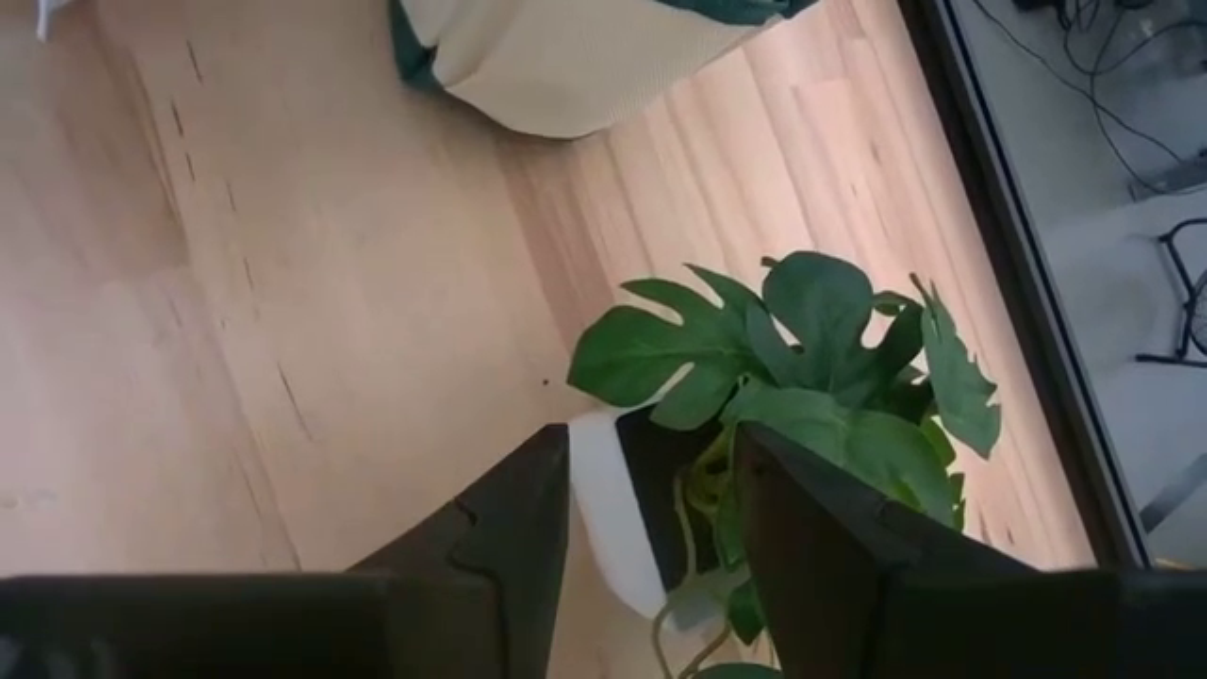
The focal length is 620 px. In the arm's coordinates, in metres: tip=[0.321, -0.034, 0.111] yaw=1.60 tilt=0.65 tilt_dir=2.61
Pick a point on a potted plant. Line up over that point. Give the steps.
Potted plant: pixel (793, 378)
Where the gripper would land: (497, 449)
Gap right in the image ≈ 0.041 m
Gap up in the image ≈ 0.016 m
Image right, in the arm's axes = (cos(yaw), sin(yaw)) = (cos(1.60), sin(1.60)) = (-0.029, 1.000)
Image up, in the arm's axes = (-sin(yaw), cos(yaw)) = (-1.000, -0.029)
Move = gap right * image right + gap up * image up = 0.041 * (-0.029, 1.000) + 0.016 * (-1.000, -0.029) = (-0.017, 0.041) m
New position = tip + move = (0.321, -0.034) + (-0.017, 0.041) = (0.304, 0.007) m
Distance to move = sqrt((-0.017)^2 + 0.041^2) = 0.044 m
Lined up already (within 0.02 m)? 0.044 >= 0.02, so no
